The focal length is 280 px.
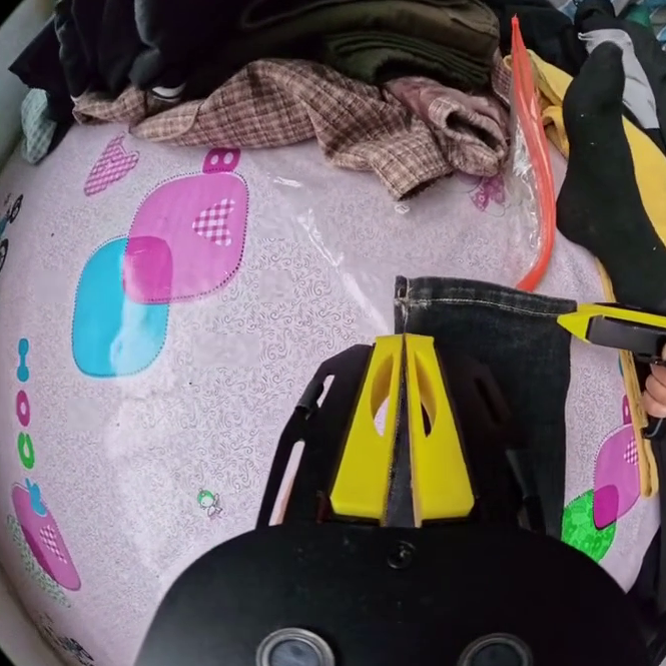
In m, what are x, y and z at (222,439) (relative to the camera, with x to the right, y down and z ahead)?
(-0.088, 0.080, 0.205)

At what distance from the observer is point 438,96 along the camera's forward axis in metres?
0.161

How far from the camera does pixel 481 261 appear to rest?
0.759ft

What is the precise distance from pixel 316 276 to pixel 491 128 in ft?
0.623

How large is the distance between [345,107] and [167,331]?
22.9 cm

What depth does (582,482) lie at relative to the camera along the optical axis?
0.191 metres

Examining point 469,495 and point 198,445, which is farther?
point 198,445

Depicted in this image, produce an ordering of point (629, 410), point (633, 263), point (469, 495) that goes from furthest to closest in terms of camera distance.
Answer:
1. point (629, 410)
2. point (633, 263)
3. point (469, 495)

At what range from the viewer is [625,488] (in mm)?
184

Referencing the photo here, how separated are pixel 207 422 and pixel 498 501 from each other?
209mm

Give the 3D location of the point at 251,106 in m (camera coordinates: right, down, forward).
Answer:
(-0.078, -0.188, 0.192)

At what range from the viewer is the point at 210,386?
0.212 metres

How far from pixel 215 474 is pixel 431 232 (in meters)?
0.274

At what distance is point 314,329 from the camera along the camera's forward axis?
0.720 ft

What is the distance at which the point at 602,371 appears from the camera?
213mm

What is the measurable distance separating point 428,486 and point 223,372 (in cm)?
18.7

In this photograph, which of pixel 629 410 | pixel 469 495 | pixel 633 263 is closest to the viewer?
pixel 469 495

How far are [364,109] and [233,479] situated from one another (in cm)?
31.2

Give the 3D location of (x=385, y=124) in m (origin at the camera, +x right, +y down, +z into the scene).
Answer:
(0.038, -0.188, 0.212)

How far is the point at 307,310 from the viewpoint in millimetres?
222

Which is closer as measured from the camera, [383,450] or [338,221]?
[383,450]

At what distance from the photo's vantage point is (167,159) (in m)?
0.251
